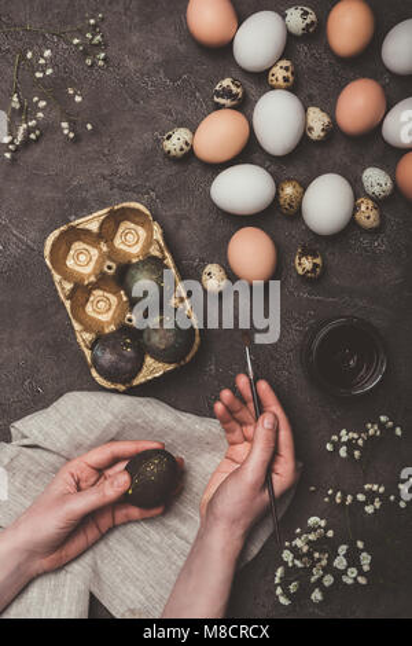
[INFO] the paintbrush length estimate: 0.18m
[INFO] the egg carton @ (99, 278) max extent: 0.16m
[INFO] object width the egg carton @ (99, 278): 0.11m
